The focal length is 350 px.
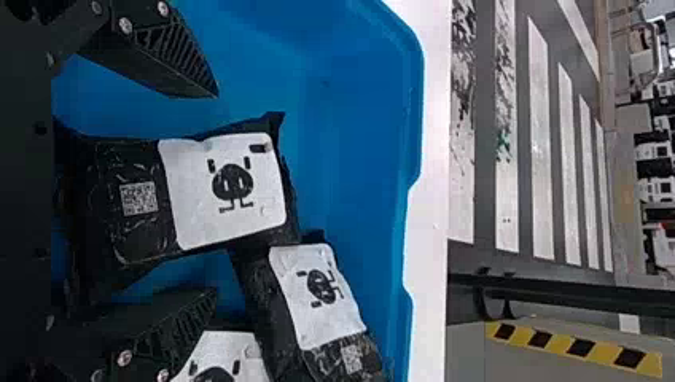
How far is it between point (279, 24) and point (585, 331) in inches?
93.42

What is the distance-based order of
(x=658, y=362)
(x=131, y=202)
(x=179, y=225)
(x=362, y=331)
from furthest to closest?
(x=658, y=362)
(x=362, y=331)
(x=179, y=225)
(x=131, y=202)

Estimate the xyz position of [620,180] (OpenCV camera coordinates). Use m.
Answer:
(4.476, -0.145, 5.513)

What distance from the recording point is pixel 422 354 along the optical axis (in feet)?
1.214

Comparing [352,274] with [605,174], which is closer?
[352,274]

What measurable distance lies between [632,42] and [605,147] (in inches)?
91.41

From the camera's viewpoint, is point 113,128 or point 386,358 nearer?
point 113,128

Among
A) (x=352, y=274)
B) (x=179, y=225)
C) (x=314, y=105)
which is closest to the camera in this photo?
(x=179, y=225)

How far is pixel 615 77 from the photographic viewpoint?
5578mm

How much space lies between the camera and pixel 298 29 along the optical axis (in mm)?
256

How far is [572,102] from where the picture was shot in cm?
415.2

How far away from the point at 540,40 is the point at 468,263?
275.3 centimetres

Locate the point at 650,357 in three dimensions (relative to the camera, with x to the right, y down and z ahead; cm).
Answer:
(138.2, 75.4, 154.4)

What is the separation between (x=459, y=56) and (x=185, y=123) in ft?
7.455

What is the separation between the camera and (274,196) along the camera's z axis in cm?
19.4

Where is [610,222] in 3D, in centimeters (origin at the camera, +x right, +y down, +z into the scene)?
(393.3, 47.6, 501.7)

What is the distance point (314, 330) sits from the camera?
19.0cm

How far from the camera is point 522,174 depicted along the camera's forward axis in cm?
278.0

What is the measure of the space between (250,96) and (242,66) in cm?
2.2

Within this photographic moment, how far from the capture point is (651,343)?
175.9 cm

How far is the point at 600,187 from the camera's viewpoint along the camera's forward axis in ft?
15.914

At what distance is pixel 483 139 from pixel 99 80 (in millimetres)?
2401

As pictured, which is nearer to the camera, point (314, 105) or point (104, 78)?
point (104, 78)
